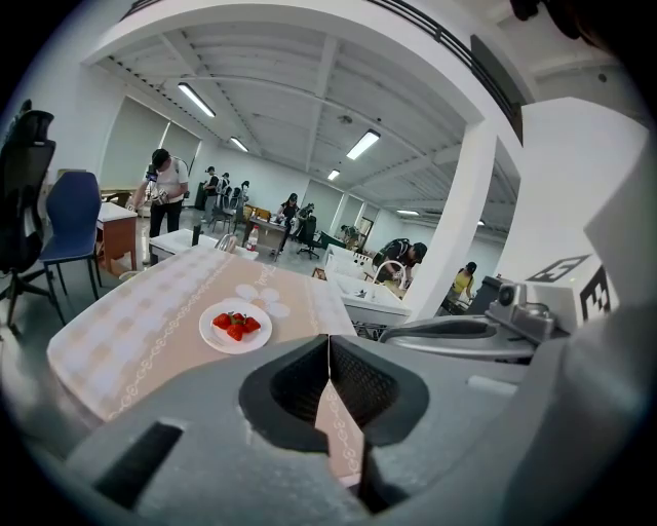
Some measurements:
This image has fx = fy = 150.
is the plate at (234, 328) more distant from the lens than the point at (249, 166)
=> No.
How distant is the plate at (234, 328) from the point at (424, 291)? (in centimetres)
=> 131.1 centimetres.
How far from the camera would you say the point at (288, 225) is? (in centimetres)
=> 329.8 centimetres.
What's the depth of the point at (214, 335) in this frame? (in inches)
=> 9.7 inches.
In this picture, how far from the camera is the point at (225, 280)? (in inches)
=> 16.5 inches.
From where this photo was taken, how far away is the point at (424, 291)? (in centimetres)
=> 113.9 centimetres.
